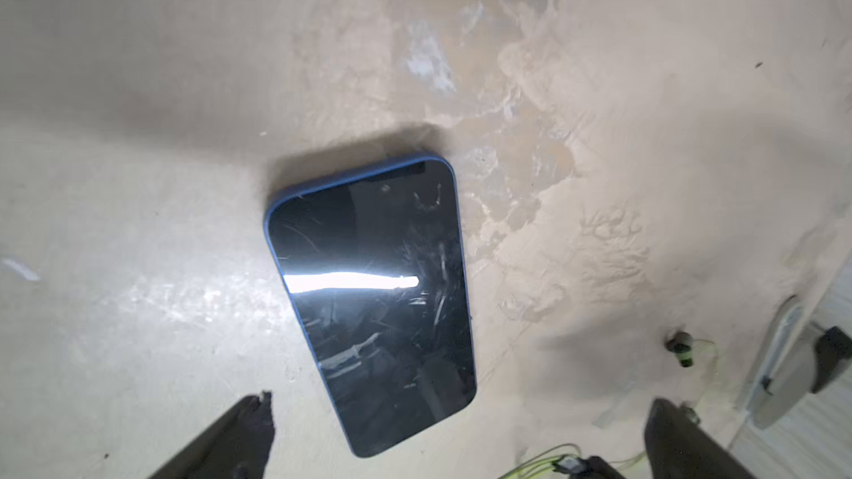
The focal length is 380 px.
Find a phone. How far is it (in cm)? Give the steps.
Position in the image: (361, 230)
Edges: (303, 329), (465, 285)
Size in the image = sqrt((465 - 303)^2 + (329 - 285)^2) = 168 px
Actual size: about 6.7 cm
Depth = focal length * actual size / size in the image = 380 * 6.7 / 168 = 15.2 cm
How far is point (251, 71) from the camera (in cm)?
11.2
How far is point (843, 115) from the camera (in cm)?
26.7
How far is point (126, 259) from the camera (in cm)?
11.7
